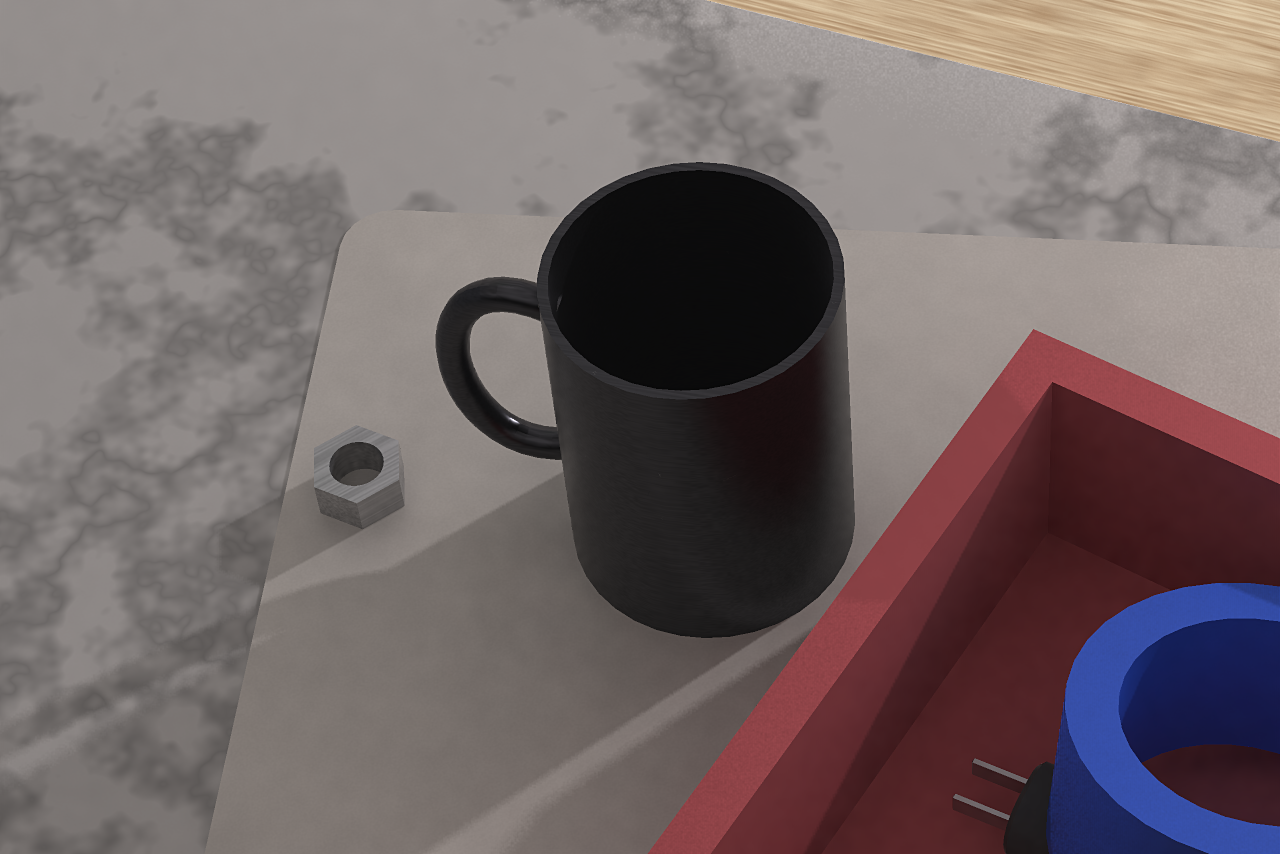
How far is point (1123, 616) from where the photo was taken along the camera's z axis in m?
0.950

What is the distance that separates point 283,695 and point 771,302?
0.183 meters

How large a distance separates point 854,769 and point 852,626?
5.5 centimetres

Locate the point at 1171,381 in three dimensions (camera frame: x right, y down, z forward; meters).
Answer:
(0.162, -0.014, 1.082)

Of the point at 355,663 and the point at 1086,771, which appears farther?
the point at 355,663

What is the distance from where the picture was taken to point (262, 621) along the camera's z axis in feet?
3.453

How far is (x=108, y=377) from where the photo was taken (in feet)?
3.657

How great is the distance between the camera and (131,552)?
107.2 centimetres

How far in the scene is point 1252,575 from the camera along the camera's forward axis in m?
1.003

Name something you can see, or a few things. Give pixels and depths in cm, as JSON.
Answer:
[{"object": "mug", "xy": [688, 466], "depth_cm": 97.1}]

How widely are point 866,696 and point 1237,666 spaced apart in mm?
101

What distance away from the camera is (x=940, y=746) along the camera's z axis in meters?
1.005

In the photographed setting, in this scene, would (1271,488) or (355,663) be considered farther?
(355,663)

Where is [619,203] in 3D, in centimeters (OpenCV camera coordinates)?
(-0.6, -6.3, 100.0)

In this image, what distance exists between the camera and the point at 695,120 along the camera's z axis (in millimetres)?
1163

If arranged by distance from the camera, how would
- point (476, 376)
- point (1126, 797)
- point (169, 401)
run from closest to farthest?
1. point (1126, 797)
2. point (476, 376)
3. point (169, 401)

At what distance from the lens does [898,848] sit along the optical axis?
38.83 inches

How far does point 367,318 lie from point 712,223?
0.501 feet
